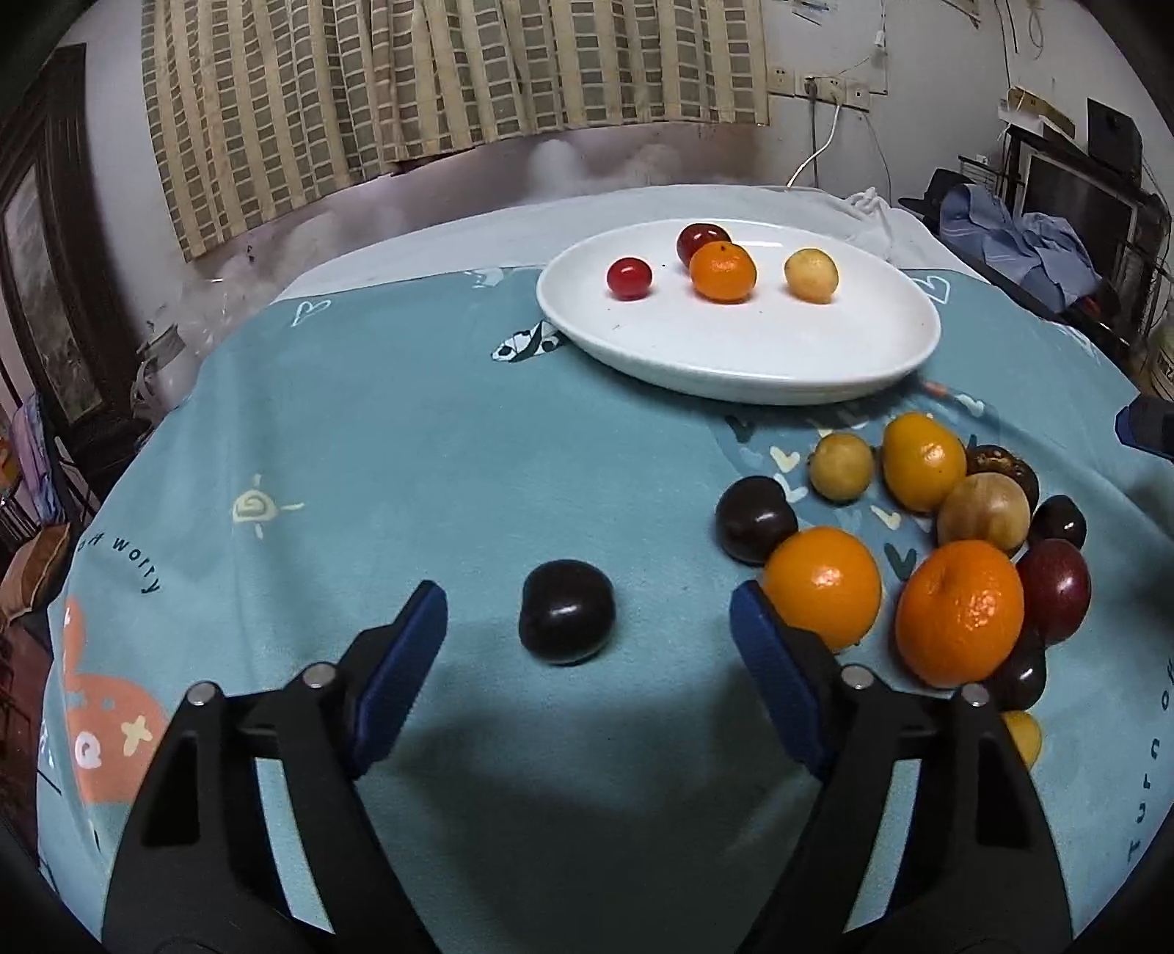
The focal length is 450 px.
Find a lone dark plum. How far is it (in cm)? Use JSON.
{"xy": [566, 612], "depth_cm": 12.1}
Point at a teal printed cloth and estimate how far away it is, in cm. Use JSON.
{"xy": [410, 439], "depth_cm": 21.5}
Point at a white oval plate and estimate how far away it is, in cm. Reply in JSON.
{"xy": [843, 359], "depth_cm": 22.0}
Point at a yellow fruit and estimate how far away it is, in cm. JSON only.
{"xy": [809, 276], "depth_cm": 25.7}
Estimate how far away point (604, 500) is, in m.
0.17
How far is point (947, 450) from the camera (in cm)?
13.7
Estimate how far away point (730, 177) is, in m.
0.93
